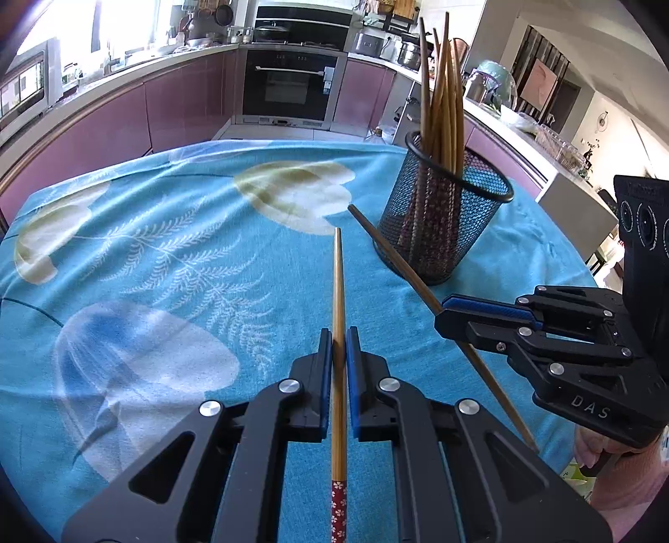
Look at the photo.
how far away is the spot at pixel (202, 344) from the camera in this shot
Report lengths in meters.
approx. 0.137m

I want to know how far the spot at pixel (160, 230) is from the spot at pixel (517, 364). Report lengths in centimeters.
approx. 26.0cm

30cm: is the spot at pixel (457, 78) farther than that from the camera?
no

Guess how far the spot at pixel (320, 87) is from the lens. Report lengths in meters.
approx. 1.826m

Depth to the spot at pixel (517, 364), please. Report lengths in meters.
approx. 0.090m

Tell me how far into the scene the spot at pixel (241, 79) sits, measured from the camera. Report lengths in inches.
approx. 65.2in

